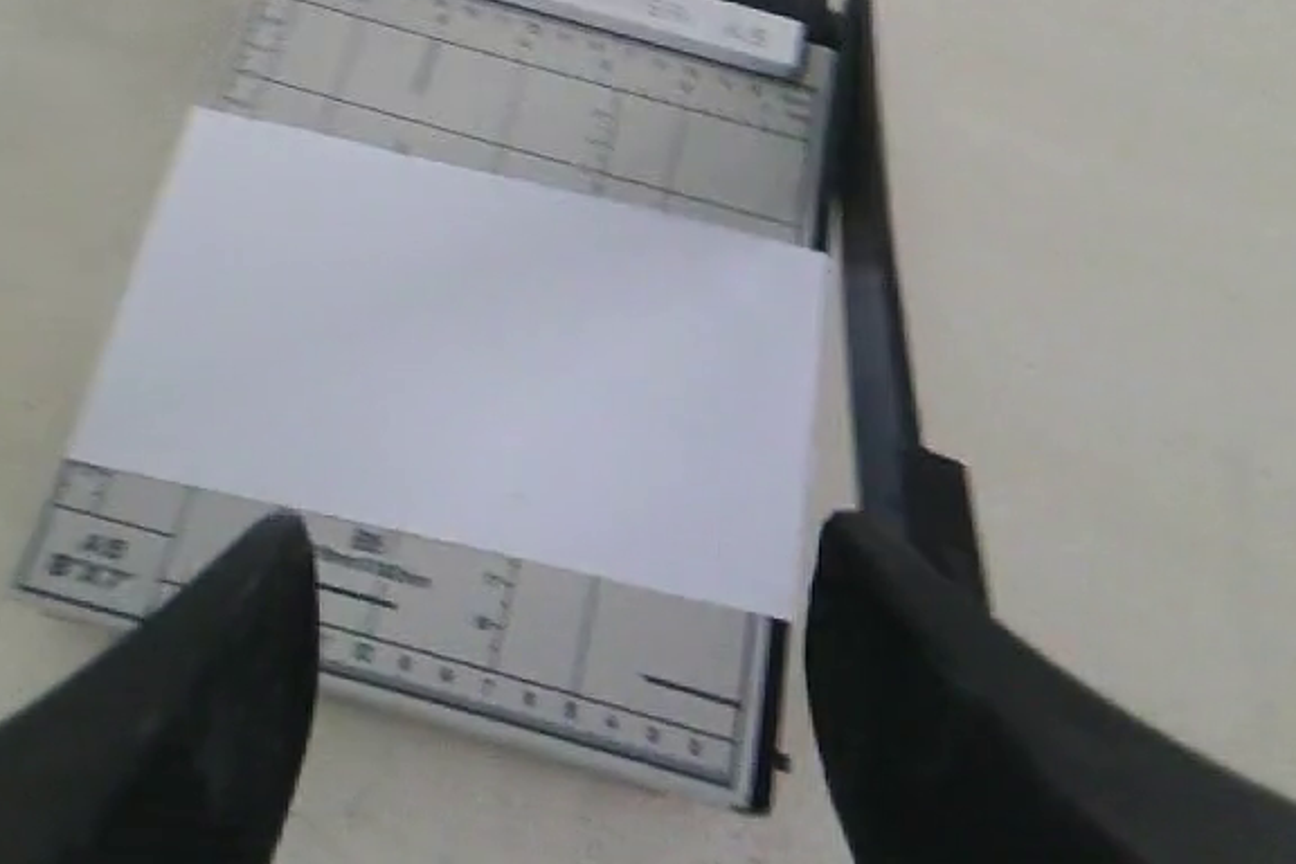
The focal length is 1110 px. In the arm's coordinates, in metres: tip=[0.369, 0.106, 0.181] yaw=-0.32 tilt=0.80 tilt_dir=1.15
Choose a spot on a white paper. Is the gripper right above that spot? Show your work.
White paper: at (374, 336)
Spot straight below the gripper: (486, 710)
Offset right in the image ~ -0.034 m
Offset up in the image ~ 0.093 m
Image right, in the arm's axes = (cos(yaw), sin(yaw)) = (cos(-0.32), sin(-0.32)) = (0.949, -0.315)
Image up, in the arm's axes = (-sin(yaw), cos(yaw)) = (0.315, 0.949)
Move = offset right * image right + offset up * image up = -0.034 * (0.949, -0.315) + 0.093 * (0.315, 0.949) = (-0.003, 0.099) m
New position = tip + move = (0.369, 0.106) + (-0.003, 0.099) = (0.366, 0.205) m
Distance to move = sqrt((-0.003)**2 + 0.099**2) = 0.099 m
Lined up (within 0.02 m)? 0.099 >= 0.02, so no
